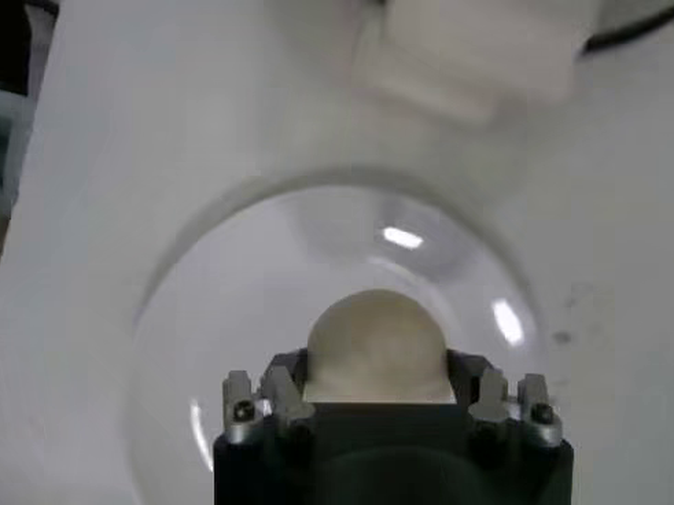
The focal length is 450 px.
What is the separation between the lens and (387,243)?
343 mm

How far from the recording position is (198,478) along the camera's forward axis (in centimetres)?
34.0

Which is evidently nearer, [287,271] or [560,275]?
[287,271]

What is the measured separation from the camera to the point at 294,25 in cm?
35.9

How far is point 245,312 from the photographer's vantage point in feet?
1.13

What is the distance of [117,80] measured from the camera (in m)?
0.35

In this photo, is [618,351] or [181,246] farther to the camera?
[618,351]

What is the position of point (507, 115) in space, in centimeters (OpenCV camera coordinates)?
(14.4, -11.5, 37.4)

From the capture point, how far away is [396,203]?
1.095ft

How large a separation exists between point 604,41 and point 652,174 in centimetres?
12.4

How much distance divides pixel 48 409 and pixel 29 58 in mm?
698

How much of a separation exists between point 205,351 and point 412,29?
26.6 cm

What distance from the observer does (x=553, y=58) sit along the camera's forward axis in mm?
169

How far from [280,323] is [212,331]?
5.1 centimetres

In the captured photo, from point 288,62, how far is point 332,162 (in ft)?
0.28

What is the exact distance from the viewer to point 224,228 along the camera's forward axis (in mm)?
325

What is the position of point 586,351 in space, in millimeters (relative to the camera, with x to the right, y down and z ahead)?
(218, 87, 380)

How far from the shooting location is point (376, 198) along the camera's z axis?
1.090 feet

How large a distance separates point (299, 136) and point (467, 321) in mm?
199

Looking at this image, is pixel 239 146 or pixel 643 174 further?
pixel 643 174

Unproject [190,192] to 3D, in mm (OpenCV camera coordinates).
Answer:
(-113, -46, 351)
